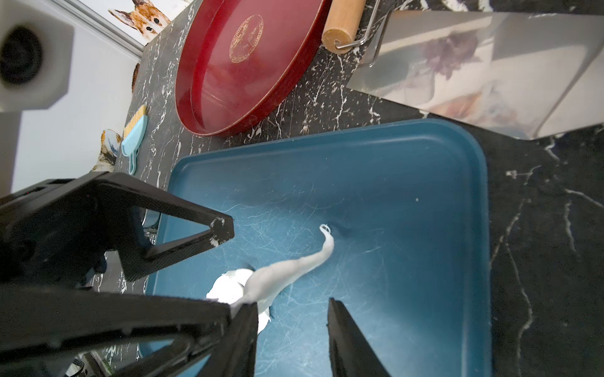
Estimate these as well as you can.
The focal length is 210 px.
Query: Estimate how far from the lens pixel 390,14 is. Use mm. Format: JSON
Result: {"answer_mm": 188}
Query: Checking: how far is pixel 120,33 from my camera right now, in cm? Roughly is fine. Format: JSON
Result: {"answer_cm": 63}
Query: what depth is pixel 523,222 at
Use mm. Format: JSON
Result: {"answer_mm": 117}
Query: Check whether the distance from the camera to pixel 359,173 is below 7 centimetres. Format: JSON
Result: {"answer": false}
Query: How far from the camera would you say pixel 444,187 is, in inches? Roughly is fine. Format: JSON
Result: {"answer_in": 5}
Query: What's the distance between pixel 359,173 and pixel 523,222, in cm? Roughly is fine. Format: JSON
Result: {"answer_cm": 10}
